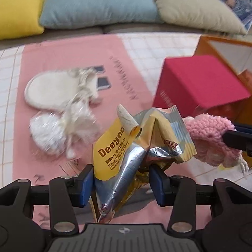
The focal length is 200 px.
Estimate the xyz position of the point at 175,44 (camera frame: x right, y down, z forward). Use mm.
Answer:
(158, -256, 577)

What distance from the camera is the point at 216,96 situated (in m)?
0.27

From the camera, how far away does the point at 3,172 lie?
279 mm

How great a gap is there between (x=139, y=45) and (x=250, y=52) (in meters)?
0.33

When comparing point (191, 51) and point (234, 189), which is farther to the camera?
point (191, 51)

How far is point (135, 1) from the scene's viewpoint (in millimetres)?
596

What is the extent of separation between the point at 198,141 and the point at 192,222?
0.13m

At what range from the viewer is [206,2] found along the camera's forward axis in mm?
663

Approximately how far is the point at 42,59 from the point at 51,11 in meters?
0.19

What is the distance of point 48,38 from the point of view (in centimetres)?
55.5

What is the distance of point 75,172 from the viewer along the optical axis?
0.30 meters

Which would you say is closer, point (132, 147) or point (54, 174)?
point (132, 147)

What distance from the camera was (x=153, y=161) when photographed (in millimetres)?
134

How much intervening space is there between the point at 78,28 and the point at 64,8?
0.295 feet

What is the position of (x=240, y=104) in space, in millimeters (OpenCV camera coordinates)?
(197, -36, 303)

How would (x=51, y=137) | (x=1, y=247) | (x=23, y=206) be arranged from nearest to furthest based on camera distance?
(x=1, y=247)
(x=23, y=206)
(x=51, y=137)

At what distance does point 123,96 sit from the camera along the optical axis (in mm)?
411

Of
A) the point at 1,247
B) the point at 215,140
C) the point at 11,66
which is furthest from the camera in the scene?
the point at 11,66

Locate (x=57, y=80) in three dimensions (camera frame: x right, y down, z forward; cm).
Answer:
(-15.0, -9.9, 41.3)

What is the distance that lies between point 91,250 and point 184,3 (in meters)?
0.79

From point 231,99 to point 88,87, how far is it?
0.28 metres

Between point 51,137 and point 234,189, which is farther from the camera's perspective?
point 51,137

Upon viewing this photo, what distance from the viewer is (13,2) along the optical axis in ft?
1.65
